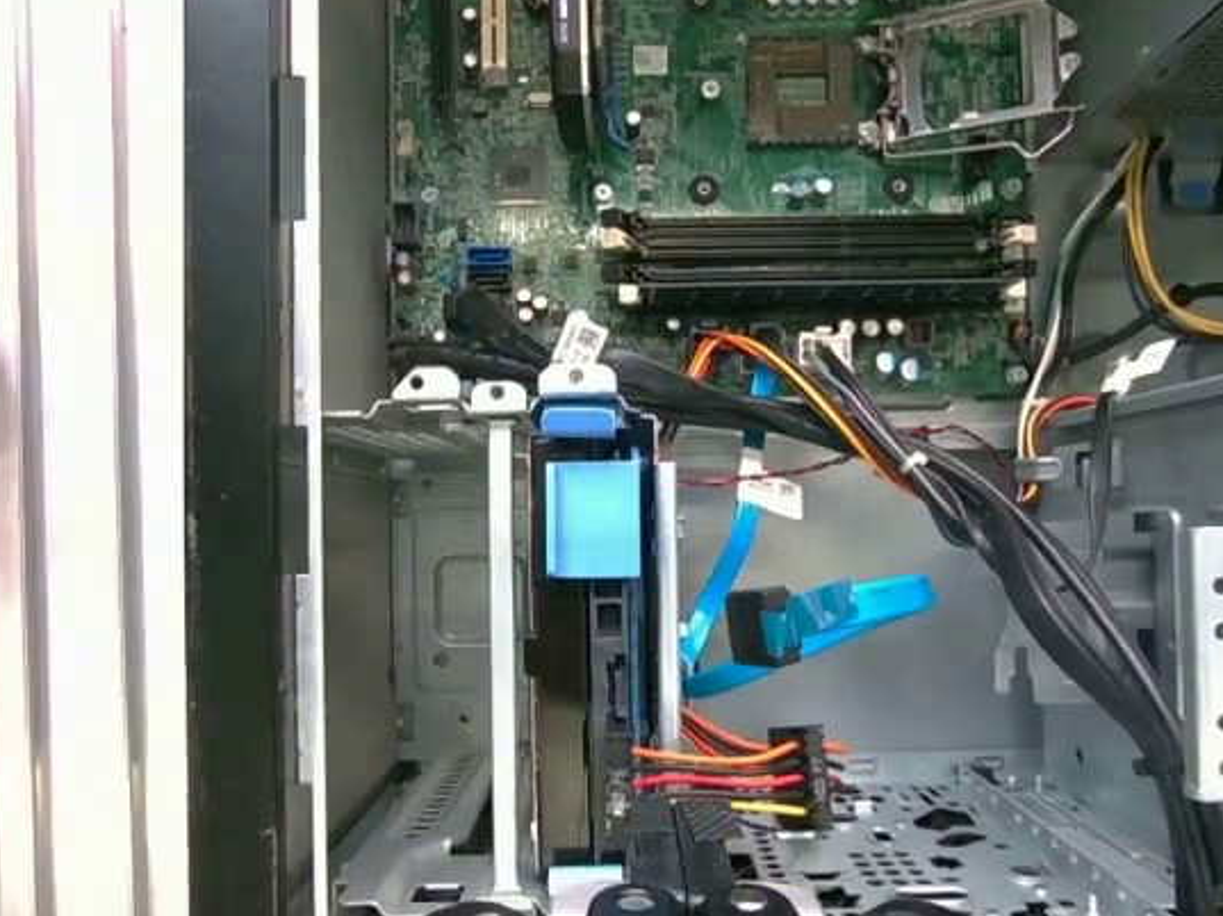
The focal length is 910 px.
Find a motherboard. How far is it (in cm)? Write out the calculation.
Pixel: (645, 142)
Edges: (395, 169), (1028, 169)
Span in the image = 1028 - 395 = 633 px
Physical span ≈ 24.3 cm
Distance from the camera = focal length × physical span / span in the image = 910 × 24.3 / 633 = 34.9 cm
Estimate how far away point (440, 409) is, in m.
0.216
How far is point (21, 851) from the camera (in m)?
0.359
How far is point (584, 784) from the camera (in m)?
0.207
